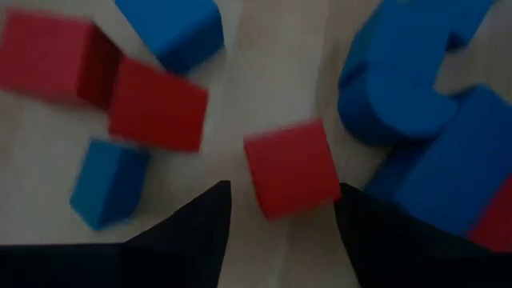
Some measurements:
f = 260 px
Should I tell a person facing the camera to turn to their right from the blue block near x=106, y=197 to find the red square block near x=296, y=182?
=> no
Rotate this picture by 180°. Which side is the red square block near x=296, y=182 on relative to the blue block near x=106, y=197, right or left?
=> left
